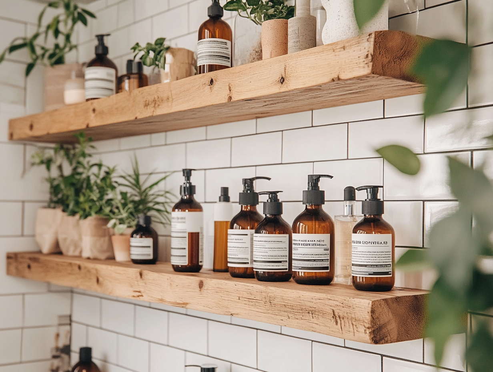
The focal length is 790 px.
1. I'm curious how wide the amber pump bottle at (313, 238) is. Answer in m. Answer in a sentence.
The estimated width of the amber pump bottle at (313, 238) is 0.07 m.
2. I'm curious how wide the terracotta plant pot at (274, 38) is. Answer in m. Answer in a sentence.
The estimated width of the terracotta plant pot at (274, 38) is 0.04 m.
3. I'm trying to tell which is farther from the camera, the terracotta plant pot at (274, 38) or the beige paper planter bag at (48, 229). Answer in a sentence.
Of the terracotta plant pot at (274, 38) and the beige paper planter bag at (48, 229), the more distant from the viewpoint is the beige paper planter bag.
